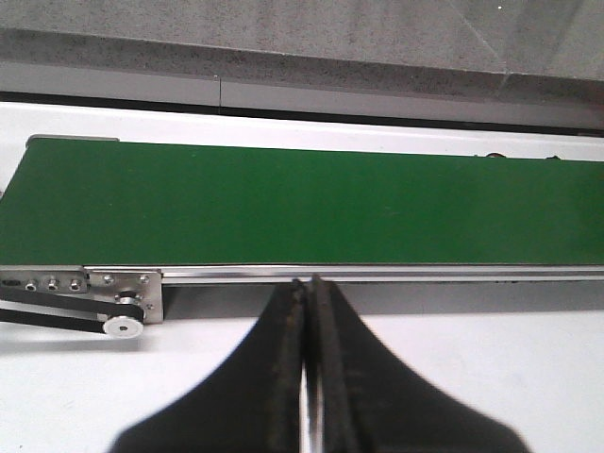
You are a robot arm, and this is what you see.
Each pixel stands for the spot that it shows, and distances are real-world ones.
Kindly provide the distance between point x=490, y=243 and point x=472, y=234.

about 1.6 cm

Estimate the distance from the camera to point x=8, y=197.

about 37.2 cm

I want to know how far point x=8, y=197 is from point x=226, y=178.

about 17.3 cm

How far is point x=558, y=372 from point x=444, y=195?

about 18.1 cm

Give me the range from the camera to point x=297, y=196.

about 41.9 cm

